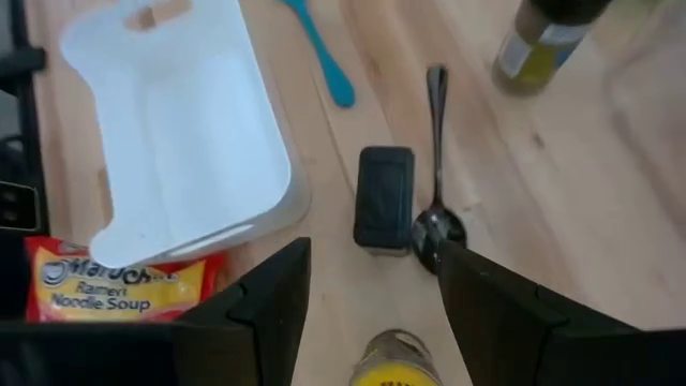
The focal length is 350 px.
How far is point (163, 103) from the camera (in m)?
0.328
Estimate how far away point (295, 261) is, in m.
0.085
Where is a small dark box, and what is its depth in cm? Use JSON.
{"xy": [382, 234], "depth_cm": 18.8}
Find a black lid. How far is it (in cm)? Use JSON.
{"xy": [570, 16], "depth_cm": 18.9}
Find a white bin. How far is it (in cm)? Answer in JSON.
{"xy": [208, 186], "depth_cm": 30.1}
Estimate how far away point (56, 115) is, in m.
0.348
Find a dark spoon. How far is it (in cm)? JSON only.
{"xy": [436, 225], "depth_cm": 24.9}
